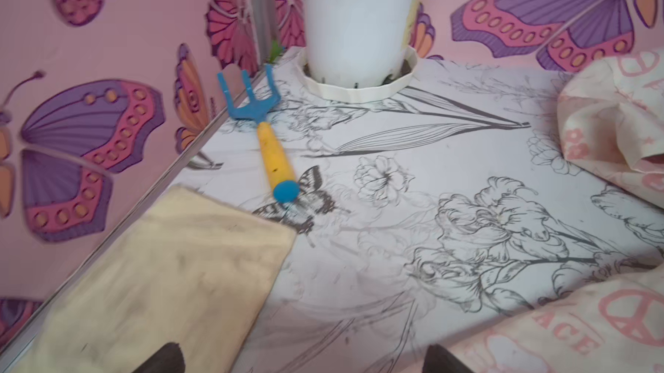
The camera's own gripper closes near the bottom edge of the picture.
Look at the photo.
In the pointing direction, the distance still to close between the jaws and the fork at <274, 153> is 183mm.
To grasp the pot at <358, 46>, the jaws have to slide right.
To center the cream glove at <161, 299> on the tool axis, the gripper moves 105mm to the left and 43mm down.
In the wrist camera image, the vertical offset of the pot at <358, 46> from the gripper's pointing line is 124mm up.
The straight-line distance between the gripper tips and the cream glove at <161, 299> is 136mm.
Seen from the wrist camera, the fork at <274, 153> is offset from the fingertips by 31mm to the left.
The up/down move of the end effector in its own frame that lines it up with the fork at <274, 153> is 30mm up.
